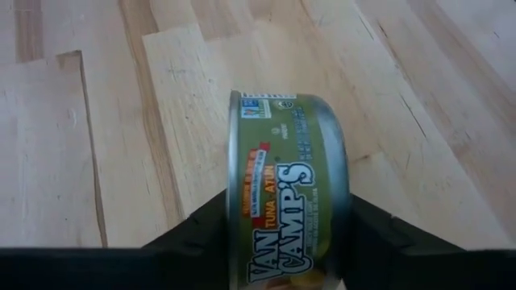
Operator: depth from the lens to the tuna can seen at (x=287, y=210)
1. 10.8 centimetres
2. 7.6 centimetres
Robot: 2.
